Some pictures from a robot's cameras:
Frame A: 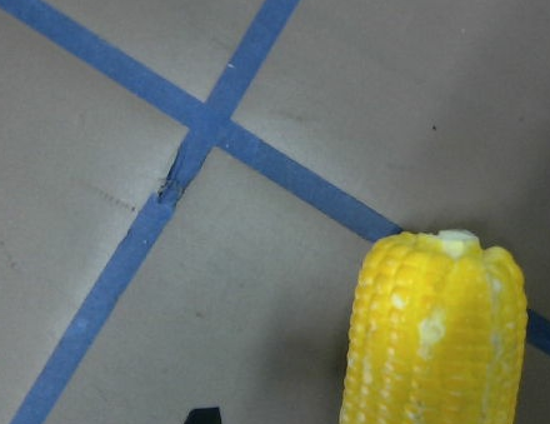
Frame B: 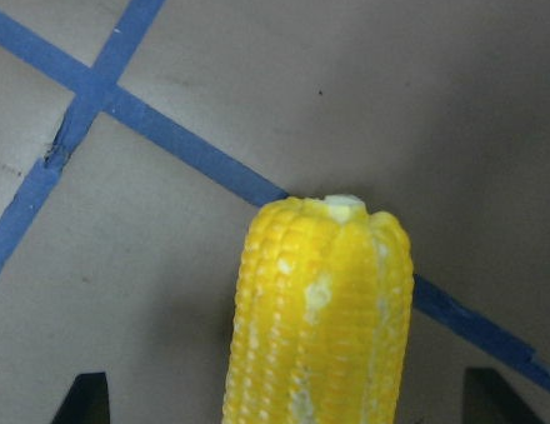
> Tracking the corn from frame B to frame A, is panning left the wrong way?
yes
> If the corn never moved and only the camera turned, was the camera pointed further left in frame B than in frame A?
no
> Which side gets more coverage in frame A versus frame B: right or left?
left
